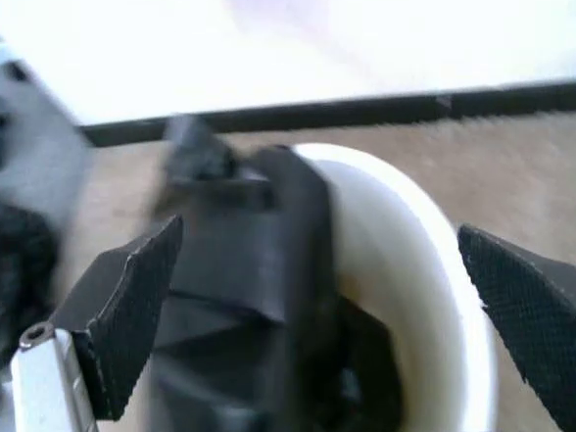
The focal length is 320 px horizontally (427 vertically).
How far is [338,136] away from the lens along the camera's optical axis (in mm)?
627

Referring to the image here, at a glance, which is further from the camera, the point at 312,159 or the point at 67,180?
the point at 67,180

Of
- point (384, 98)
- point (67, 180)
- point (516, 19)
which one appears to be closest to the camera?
point (516, 19)

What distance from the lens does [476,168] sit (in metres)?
0.541

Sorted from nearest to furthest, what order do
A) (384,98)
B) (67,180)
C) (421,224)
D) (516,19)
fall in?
(421,224), (516,19), (384,98), (67,180)

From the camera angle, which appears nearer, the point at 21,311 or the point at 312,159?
the point at 312,159

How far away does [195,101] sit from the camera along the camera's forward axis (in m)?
0.642

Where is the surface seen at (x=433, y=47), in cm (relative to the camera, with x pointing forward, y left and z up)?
(48.3, -22.0, 19.0)

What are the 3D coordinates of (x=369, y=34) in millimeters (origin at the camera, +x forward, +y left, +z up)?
(483, -124, 205)

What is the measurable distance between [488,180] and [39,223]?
0.857 meters

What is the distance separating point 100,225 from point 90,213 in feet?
0.148

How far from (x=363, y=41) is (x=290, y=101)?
0.545 ft

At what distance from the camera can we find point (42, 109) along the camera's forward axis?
90.3 centimetres

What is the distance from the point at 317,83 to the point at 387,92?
0.399 feet

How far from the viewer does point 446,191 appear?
21.23 inches

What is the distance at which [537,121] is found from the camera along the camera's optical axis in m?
0.543

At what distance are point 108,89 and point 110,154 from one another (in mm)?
154

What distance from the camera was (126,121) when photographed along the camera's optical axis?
71.6 centimetres

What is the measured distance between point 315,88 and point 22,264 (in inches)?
24.08

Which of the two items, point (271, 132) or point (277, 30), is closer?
point (277, 30)

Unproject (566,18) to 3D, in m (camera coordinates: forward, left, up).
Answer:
(0.424, -0.366, 0.195)

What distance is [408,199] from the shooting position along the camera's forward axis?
0.268m

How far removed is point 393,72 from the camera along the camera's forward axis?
1.725ft
